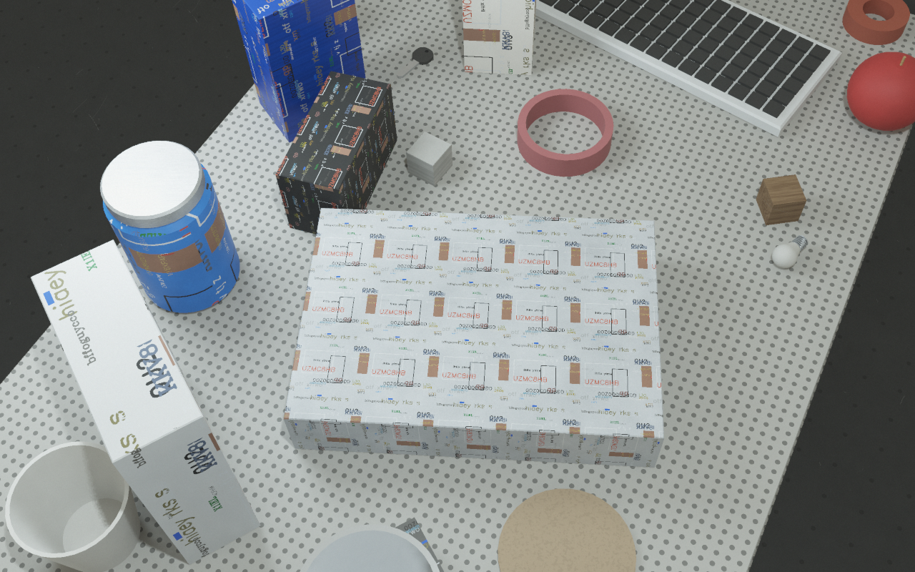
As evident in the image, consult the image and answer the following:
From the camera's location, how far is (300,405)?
2.597 ft

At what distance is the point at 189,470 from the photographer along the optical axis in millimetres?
677

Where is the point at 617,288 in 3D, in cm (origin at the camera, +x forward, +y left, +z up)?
(84.2, -13.2, -0.2)

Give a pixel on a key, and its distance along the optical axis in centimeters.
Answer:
[417, 60], 106.5 centimeters

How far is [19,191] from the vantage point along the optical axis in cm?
192.2

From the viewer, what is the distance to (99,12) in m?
2.19

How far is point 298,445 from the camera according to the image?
0.83 meters

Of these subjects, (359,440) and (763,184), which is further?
(763,184)

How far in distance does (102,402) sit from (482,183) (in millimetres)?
449

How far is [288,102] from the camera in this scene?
971mm

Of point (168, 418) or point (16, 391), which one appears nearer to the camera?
point (168, 418)

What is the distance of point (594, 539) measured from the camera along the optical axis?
780 millimetres

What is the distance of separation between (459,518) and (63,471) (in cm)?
30.1

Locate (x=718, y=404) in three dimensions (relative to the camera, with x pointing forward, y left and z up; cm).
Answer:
(84.4, -21.5, -9.7)

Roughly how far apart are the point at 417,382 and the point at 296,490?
0.13 m

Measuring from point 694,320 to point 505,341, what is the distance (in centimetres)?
18.2

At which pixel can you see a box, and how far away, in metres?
(338,150), 0.902 metres

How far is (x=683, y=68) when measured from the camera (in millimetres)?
1030

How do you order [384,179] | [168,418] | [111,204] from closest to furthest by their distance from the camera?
[168,418] → [111,204] → [384,179]
